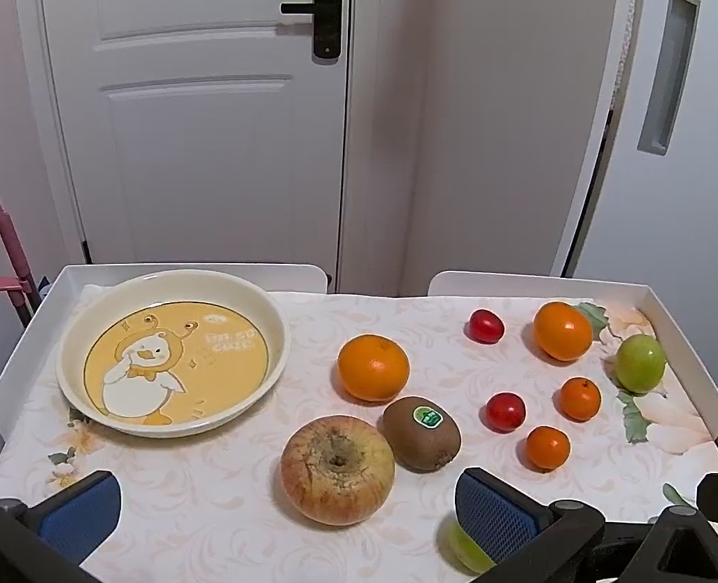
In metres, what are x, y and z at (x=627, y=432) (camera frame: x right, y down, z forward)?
(0.246, 0.117, 0.414)

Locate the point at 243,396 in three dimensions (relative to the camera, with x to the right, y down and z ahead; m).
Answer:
(-0.091, 0.083, 0.400)

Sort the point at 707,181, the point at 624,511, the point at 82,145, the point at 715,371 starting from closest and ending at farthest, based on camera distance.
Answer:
the point at 624,511, the point at 707,181, the point at 715,371, the point at 82,145

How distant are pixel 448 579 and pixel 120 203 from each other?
133.5cm

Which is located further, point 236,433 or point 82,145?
point 82,145

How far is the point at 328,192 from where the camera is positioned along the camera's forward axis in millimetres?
1390

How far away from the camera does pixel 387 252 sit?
152.3cm

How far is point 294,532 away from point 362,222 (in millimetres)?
1194

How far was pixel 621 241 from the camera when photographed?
1.964 feet

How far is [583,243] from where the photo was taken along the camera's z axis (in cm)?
59.8

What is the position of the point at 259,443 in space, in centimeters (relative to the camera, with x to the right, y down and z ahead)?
(-7.3, 11.2, 37.0)

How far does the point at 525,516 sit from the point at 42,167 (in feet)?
4.785

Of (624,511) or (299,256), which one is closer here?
(624,511)

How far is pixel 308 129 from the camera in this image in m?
1.277

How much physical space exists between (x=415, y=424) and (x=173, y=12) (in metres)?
1.133

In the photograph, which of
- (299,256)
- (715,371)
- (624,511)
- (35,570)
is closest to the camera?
(35,570)

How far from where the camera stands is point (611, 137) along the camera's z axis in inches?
20.62

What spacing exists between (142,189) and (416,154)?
29.04 inches

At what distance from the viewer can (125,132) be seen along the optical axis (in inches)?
47.87

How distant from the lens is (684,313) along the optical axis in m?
0.683

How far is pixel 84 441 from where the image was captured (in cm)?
34.7

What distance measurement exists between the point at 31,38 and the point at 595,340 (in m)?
1.346

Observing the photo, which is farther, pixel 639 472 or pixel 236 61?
pixel 236 61
